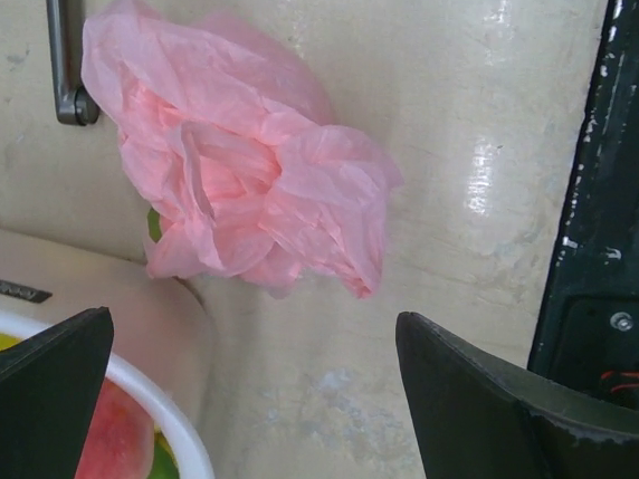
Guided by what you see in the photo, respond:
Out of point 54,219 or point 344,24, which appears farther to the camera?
point 54,219

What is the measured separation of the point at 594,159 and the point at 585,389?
0.171 metres

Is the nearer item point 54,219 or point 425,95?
point 425,95

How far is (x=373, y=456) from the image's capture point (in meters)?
0.412

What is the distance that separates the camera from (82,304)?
257mm

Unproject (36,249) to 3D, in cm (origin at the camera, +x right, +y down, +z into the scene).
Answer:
(-19.4, 0.7, 31.1)

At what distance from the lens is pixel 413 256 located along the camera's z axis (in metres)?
0.347

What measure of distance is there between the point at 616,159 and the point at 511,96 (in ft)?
0.259

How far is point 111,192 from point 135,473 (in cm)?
19.9

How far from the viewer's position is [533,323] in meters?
0.365

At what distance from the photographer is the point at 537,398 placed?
0.087m

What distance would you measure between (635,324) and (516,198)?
0.420 ft

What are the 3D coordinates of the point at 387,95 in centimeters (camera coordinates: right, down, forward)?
(4.2, -9.1, 31.0)

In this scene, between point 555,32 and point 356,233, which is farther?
point 555,32

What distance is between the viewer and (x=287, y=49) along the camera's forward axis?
29.8 centimetres

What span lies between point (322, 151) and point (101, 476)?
0.168 metres

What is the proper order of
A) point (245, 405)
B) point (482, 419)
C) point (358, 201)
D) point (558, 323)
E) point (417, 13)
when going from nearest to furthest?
1. point (482, 419)
2. point (358, 201)
3. point (417, 13)
4. point (558, 323)
5. point (245, 405)

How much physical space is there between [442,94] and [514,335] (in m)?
0.186

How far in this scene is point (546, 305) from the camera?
35.7 centimetres

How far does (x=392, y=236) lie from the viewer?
343 millimetres

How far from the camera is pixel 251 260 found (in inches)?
9.01

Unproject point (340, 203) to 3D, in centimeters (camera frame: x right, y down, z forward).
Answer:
(0.8, -1.5, 20.4)

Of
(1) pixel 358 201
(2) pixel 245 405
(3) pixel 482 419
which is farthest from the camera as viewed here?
(2) pixel 245 405
